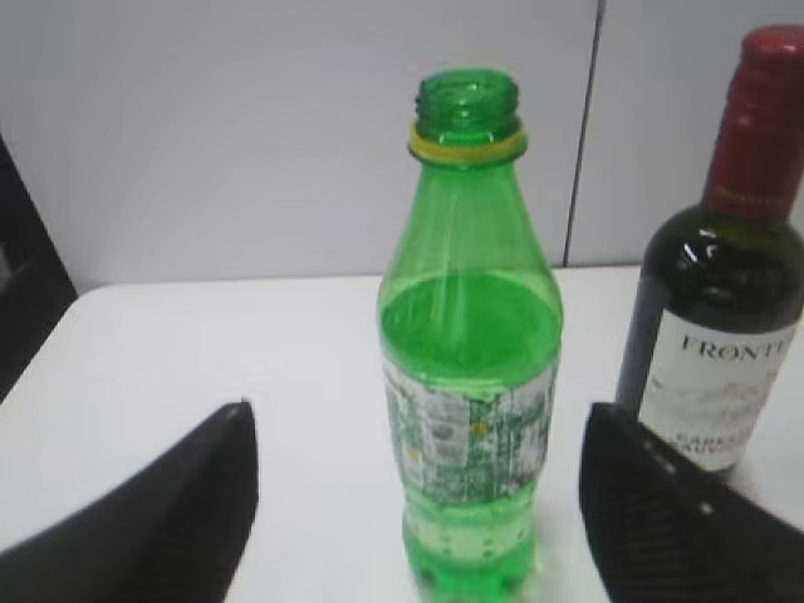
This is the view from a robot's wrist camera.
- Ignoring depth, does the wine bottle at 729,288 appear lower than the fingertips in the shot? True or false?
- False.
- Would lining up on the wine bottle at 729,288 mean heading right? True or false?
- True
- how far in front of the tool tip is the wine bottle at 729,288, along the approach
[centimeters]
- Moving straight along its axis, the tool tip reaches the level of the wine bottle at 729,288 after 11.3 centimeters.
